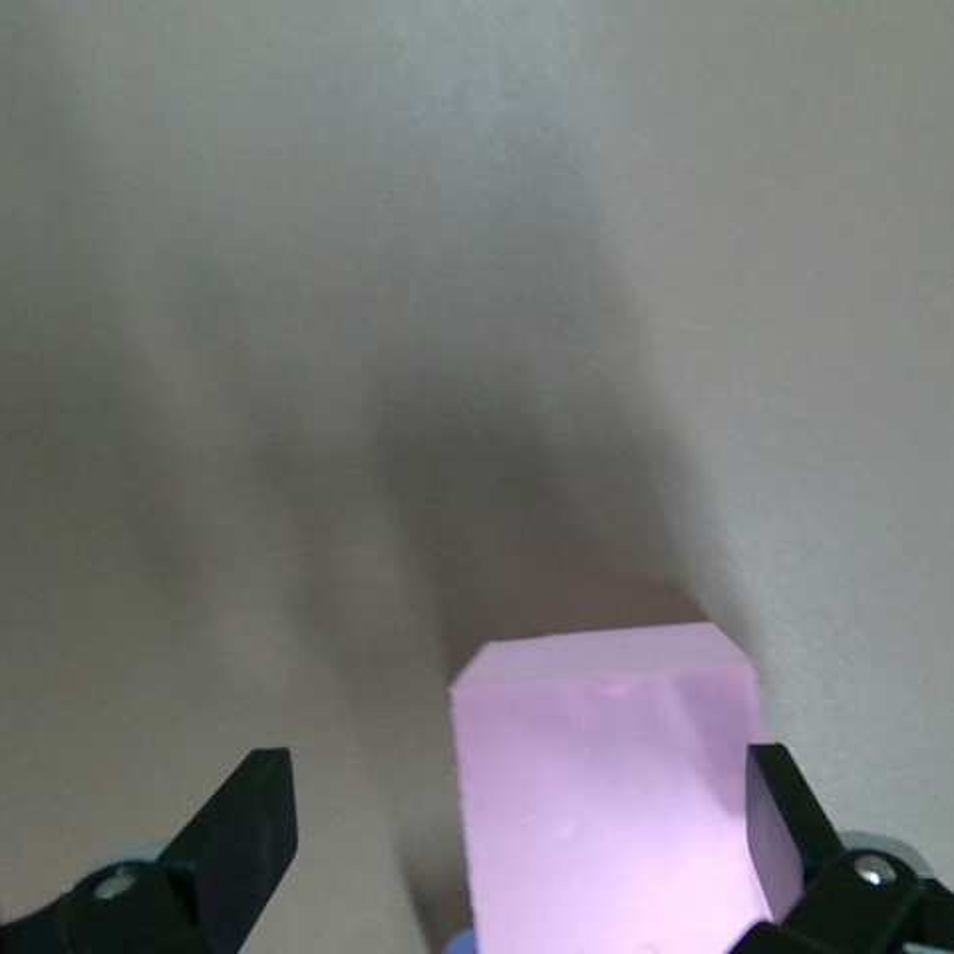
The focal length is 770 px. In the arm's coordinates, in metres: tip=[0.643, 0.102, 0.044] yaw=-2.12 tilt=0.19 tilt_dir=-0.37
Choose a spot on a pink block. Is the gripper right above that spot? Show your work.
Pink block: at (609, 786)
Going straight down, the gripper lands at: (522, 760)
Offset right in the picture: about 0.018 m
Offset up in the picture: about -0.002 m
Picture right, in the arm's axes = (cos(yaw), sin(yaw)) = (cos(-2.12), sin(-2.12)) = (-0.522, -0.853)
Picture up, in the arm's axes = (-sin(yaw), cos(yaw)) = (0.853, -0.522)
Move = offset right * picture right + offset up * picture up = 0.018 * (-0.522, -0.853) + (-0.002) * (0.853, -0.522) = (-0.011, -0.014) m
New position = tip + move = (0.643, 0.102) + (-0.011, -0.014) = (0.632, 0.088) m
Distance to move = sqrt((-0.011)^2 + (-0.014)^2) = 0.018 m
Lined up (within 0.02 m)? 0.018 < 0.02, so yes
